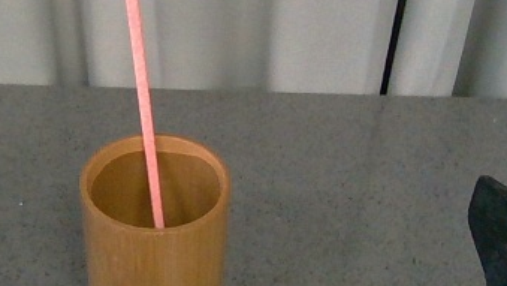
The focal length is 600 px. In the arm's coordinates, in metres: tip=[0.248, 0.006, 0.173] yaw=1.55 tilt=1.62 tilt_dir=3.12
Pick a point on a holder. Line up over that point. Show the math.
Holder: at (153, 277)
Where the gripper would land: below the image
Offset right in the image ≈ -0.019 m
Offset up in the image ≈ 0.142 m
Image right, in the arm's axes = (cos(yaw), sin(yaw)) = (cos(1.55), sin(1.55)) = (0.021, 1.000)
Image up, in the arm's axes = (-sin(yaw), cos(yaw)) = (-1.000, 0.021)
Move = offset right · image right + offset up · image up = -0.019 · (0.021, 1.000) + 0.142 · (-1.000, 0.021) = (-0.142, -0.016) m
Goal = tip + move = (0.248, 0.006) + (-0.142, -0.016) = (0.106, -0.010) m
Distance to move = √((-0.142)² + (-0.016)²) = 0.143 m
Already lined up (within 0.02 m)? 0.143 ≥ 0.02, so no
